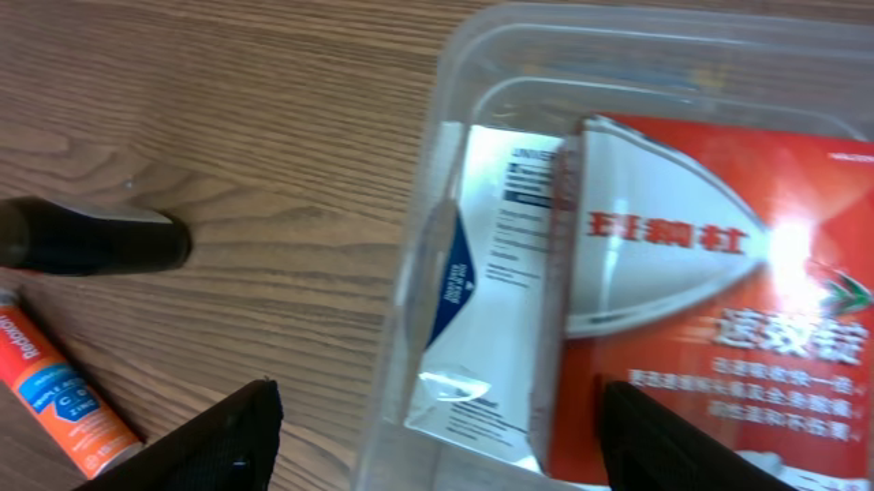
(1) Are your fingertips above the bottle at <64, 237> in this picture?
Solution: No.
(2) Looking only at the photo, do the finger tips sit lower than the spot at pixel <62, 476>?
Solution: No.
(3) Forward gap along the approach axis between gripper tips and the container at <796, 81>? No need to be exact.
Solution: Roughly 13 cm.
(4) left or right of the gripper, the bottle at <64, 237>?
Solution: Left.
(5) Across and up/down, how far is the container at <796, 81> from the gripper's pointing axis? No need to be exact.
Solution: Right by 16 cm and up by 6 cm.
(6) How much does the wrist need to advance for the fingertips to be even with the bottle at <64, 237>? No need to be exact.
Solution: Roughly 11 cm.
